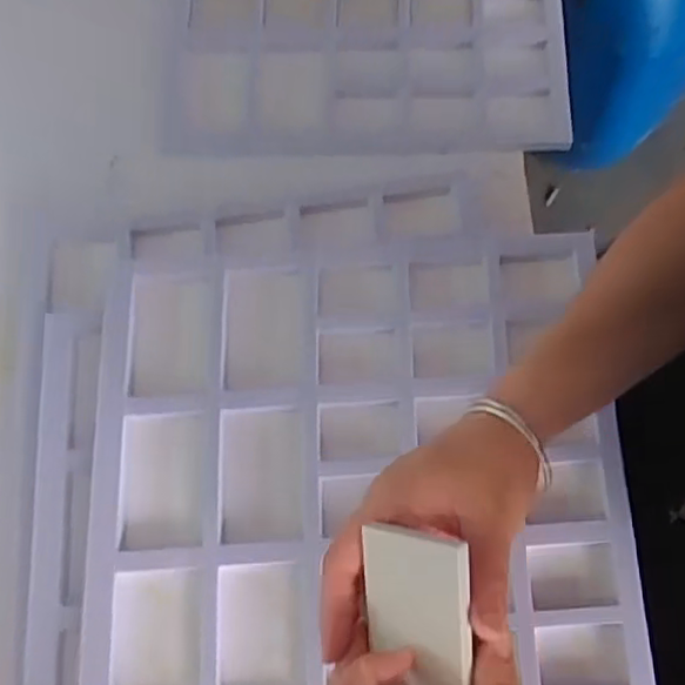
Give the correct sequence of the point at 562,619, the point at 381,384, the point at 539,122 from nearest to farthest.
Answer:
1. the point at 562,619
2. the point at 381,384
3. the point at 539,122

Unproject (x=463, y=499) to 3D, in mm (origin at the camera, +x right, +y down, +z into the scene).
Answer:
(56, 72, 334)

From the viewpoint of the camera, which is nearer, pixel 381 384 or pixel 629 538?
pixel 629 538

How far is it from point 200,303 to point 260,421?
0.309ft

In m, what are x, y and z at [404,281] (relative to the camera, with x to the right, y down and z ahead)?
(0.045, -0.042, 0.538)

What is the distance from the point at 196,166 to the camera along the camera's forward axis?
65.2cm

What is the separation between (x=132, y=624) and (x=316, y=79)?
0.456m

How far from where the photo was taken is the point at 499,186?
605mm

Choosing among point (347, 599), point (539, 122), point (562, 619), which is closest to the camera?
point (347, 599)

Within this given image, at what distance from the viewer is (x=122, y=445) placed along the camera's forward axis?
517 mm

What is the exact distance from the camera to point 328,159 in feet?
2.126

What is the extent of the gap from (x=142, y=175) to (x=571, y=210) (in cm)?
99.4

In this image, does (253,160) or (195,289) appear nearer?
(195,289)

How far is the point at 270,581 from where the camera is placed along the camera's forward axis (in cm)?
47.1

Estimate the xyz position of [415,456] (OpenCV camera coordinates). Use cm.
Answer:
(3.5, 5.5, 35.1)

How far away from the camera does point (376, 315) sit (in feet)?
1.743

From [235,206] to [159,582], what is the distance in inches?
11.68

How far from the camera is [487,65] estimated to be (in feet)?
2.177

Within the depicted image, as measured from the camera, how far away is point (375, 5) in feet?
2.239

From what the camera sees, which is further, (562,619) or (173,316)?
(173,316)

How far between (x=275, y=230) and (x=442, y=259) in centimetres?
13.6

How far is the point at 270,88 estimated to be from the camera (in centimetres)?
66.0

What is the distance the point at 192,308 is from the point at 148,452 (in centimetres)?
10.4
